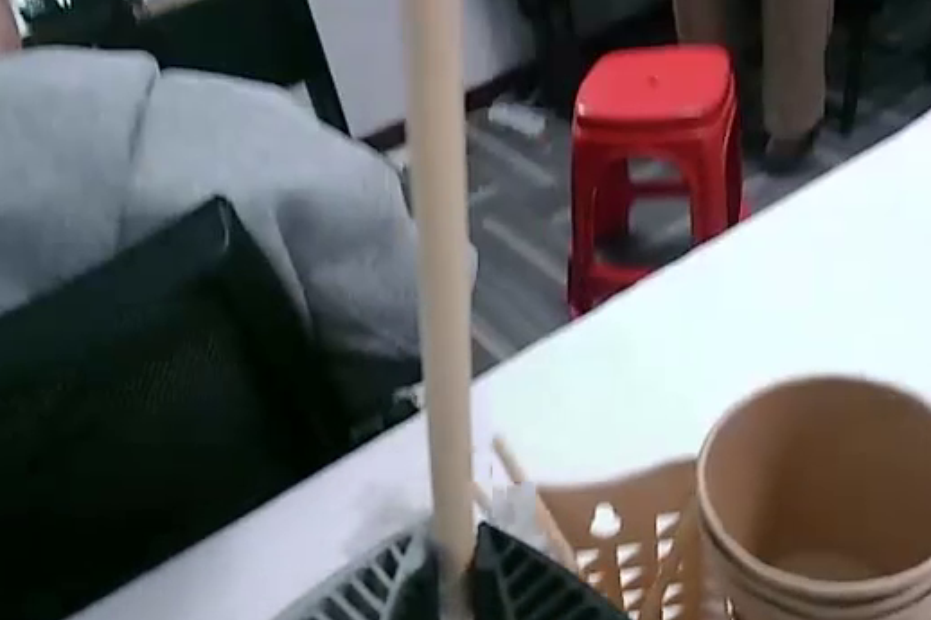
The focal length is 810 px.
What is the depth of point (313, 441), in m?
0.651
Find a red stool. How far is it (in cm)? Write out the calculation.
Location: (655, 103)
Endpoints: (572, 181), (741, 181)
Apparent size = 741 - 572 = 169 px
Physical size ≈ 29.5 cm
Depth = focal length · physical size / apparent size = 810 · 29.5 / 169 = 141.4 cm
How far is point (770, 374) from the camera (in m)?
0.513
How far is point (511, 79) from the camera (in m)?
2.323
